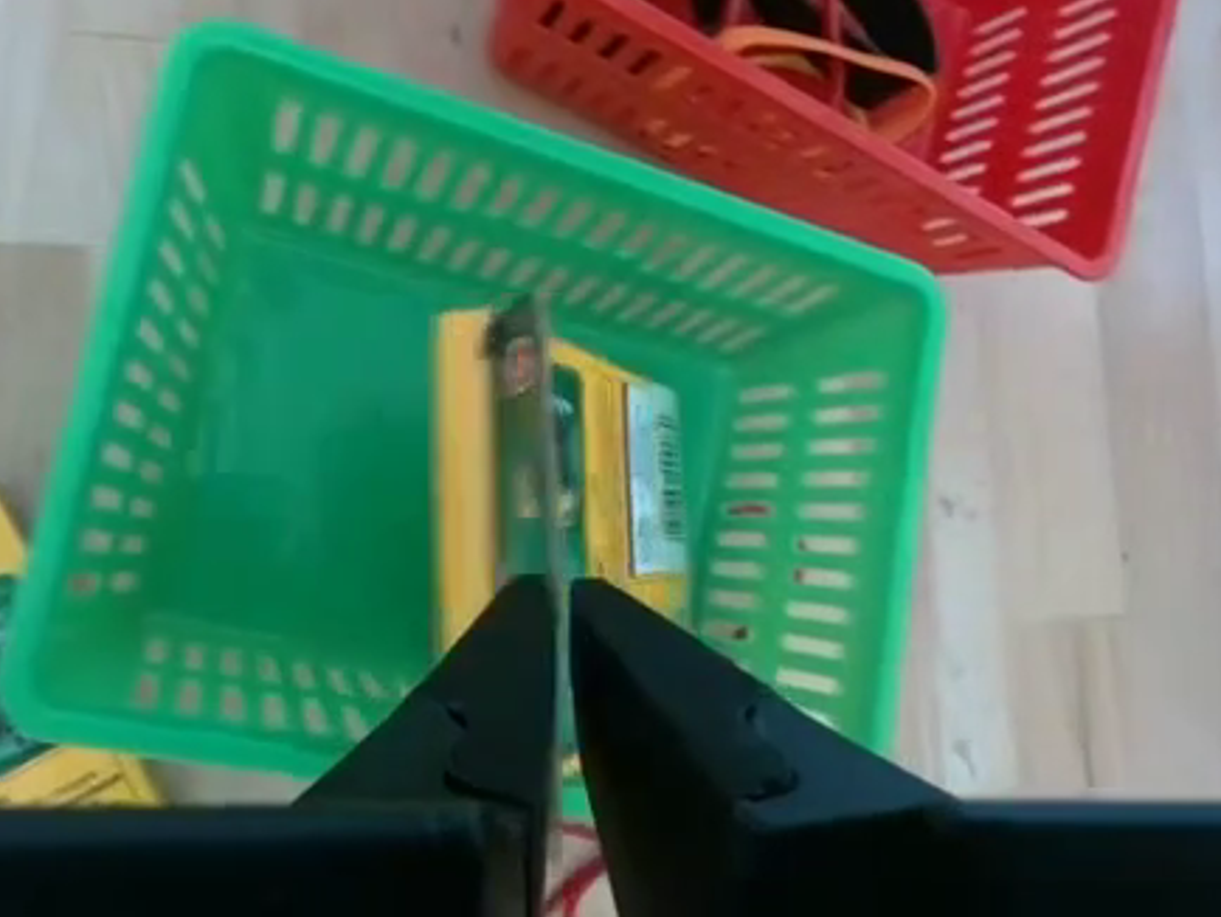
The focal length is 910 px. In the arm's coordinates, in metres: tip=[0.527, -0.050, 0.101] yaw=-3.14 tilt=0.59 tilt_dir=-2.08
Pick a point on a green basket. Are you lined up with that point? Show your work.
Green basket: pixel (195, 271)
Where the gripper would land: (394, 603)
Gap right in the image ≈ -0.045 m
Gap up in the image ≈ 0.061 m
Image right, in the arm's axes = (cos(yaw), sin(yaw)) = (cos(-3.14), sin(-3.14)) = (-1.000, -0.002)
Image up, in the arm's axes = (-sin(yaw), cos(yaw)) = (0.002, -1.000)
Move = gap right × image right + gap up × image up = -0.045 × (-1.000, -0.002) + 0.061 × (0.002, -1.000) = (0.045, -0.061) m
Target = tip + move = (0.527, -0.050) + (0.045, -0.061) = (0.572, -0.111) m
Distance to move = √(0.045² + (-0.061)²) = 0.076 m
Lined up (within 0.02 m)? 0.076 ≥ 0.02, so no
